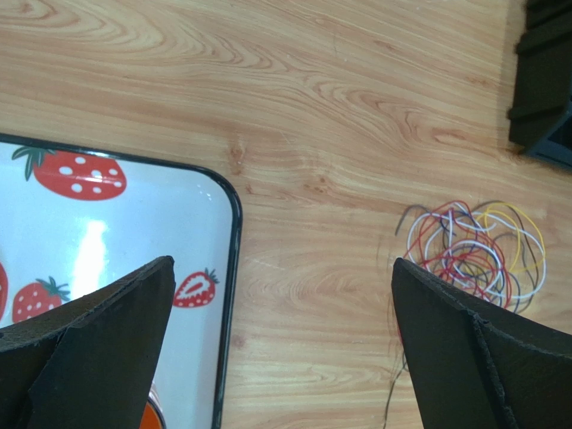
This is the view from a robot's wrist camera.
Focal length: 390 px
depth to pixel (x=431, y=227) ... 0.447 metres
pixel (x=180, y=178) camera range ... 0.332 metres
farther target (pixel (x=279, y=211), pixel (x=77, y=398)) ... Pixel (x=279, y=211)
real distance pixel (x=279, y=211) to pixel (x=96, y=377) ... 0.295 metres
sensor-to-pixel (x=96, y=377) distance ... 0.087 metres
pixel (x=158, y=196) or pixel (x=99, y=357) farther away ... Pixel (x=158, y=196)
